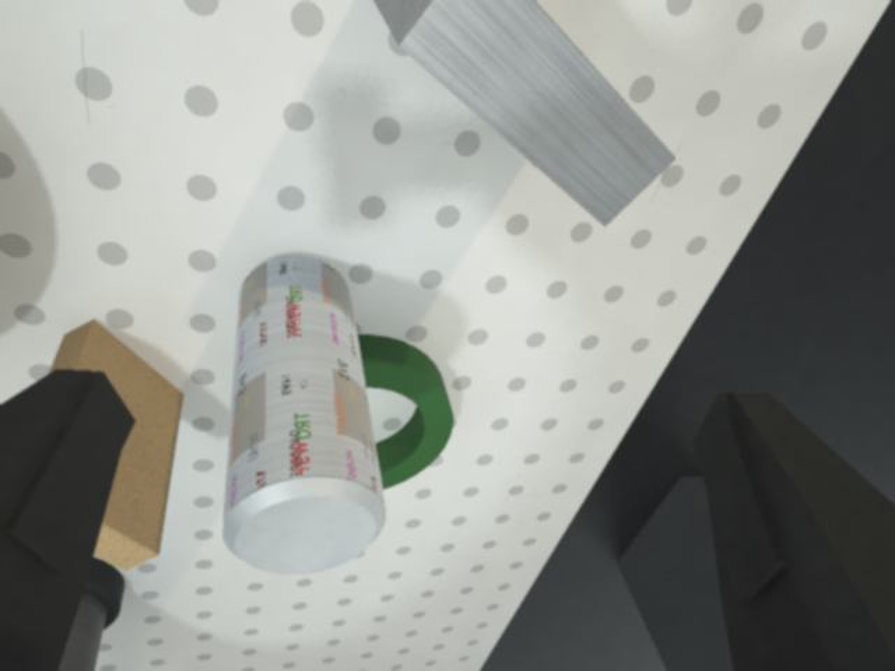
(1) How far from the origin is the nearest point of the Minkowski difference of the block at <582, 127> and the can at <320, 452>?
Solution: approximately 10.3 cm
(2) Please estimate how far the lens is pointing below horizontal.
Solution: approximately 48°
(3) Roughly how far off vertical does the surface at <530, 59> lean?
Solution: approximately 90°
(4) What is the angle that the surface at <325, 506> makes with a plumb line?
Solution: approximately 90°
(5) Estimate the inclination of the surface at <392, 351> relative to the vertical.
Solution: approximately 0°
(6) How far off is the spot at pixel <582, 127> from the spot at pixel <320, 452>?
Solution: approximately 12.9 cm
